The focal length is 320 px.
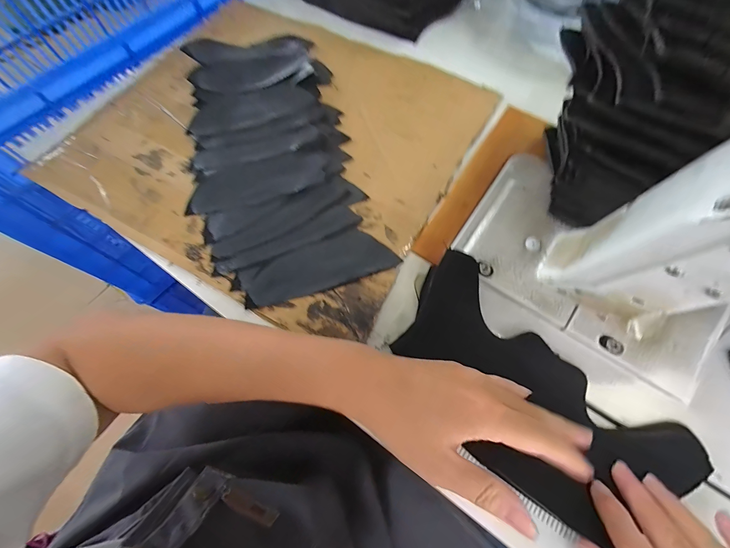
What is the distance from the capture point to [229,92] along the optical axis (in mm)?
350

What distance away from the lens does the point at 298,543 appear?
30.2 cm

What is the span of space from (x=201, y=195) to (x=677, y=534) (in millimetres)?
434

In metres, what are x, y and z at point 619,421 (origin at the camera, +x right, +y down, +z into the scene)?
(0.194, 0.112, 0.240)

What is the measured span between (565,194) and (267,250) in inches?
10.12

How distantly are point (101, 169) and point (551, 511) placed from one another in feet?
1.643

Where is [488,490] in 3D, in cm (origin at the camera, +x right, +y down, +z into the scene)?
(6.8, 11.9, 17.4)

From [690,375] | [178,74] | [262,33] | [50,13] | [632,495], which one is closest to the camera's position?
[632,495]

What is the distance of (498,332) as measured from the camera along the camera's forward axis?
26.1 centimetres

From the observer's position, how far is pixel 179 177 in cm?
33.2

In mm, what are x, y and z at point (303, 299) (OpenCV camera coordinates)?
(-53, 22, 272)

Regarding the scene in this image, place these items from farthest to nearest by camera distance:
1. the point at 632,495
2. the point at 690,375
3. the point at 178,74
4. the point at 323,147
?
the point at 178,74 → the point at 323,147 → the point at 690,375 → the point at 632,495

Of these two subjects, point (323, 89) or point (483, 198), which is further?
point (323, 89)

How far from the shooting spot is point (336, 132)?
13.60 inches

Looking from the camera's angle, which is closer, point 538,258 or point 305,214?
point 538,258

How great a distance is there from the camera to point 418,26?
407 millimetres

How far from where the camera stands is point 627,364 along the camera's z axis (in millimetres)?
247

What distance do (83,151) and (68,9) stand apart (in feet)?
1.992

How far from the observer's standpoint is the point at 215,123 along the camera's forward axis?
1.117 feet

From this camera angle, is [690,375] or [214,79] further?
[214,79]

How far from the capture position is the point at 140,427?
39.0cm

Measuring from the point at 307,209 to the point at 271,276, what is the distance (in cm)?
7.6

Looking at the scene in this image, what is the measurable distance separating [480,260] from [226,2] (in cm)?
51.3
